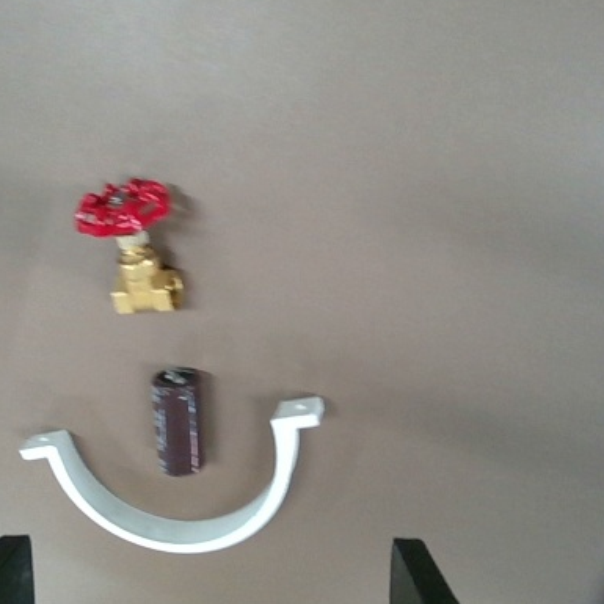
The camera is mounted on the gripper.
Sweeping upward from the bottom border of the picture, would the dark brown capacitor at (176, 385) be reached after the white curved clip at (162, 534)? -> yes
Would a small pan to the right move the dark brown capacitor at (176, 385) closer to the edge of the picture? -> yes
